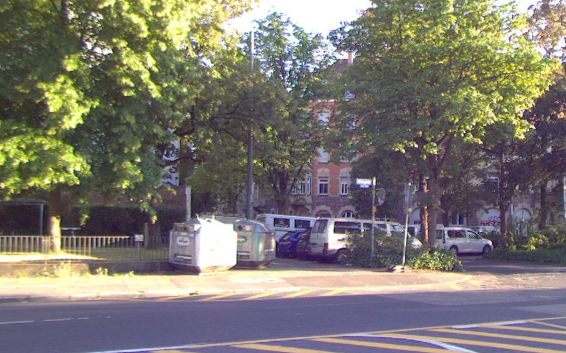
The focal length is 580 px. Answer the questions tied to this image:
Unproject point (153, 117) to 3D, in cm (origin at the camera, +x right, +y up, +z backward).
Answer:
(-418, 183, -1978)

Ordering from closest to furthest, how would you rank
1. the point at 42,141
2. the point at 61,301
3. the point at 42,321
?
1. the point at 42,321
2. the point at 61,301
3. the point at 42,141

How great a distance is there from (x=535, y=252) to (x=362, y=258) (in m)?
11.7

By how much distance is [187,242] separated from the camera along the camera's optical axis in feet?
58.2

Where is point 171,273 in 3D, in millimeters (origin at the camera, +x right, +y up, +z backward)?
(-3224, -2752, -17334)

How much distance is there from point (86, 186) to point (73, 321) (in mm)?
9613

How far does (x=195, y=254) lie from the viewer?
57.9ft

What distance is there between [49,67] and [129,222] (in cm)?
1956

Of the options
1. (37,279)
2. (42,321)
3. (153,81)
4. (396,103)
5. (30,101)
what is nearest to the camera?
(42,321)

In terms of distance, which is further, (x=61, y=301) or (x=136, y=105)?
(x=136, y=105)

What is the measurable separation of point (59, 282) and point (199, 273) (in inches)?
155

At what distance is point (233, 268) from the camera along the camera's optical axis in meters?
18.9

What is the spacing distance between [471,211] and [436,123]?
41.1 meters

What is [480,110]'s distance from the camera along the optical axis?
18.3m

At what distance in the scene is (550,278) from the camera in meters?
16.9

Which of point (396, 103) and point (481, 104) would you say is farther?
point (396, 103)

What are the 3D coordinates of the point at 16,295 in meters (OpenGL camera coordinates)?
(-5.75, -2.51, -13.22)

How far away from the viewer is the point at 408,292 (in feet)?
42.9

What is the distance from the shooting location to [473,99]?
19485mm

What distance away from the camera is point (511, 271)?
65.6ft

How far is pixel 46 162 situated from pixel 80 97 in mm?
2381

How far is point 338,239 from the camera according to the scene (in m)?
23.4
